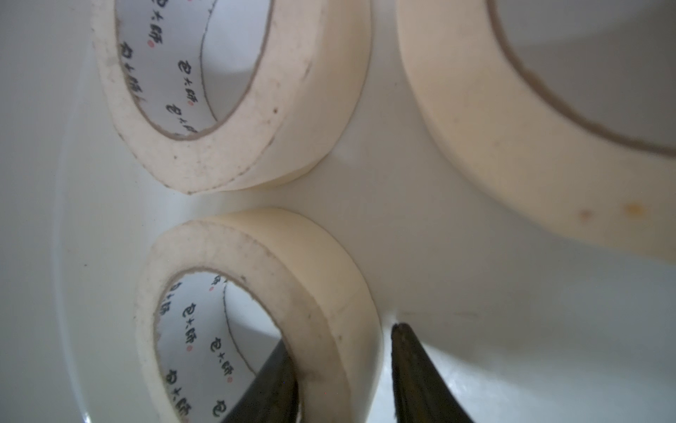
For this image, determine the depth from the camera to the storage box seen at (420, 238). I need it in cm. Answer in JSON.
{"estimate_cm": 9.7}
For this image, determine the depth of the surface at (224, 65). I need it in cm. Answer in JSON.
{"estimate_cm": 11.9}
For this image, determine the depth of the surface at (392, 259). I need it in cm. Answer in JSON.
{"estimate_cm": 10.2}
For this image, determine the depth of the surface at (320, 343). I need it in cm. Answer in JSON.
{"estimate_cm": 6.8}
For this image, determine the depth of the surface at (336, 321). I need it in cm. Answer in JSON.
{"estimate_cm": 7.2}
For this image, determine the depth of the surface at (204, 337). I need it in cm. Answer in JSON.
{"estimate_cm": 12.0}
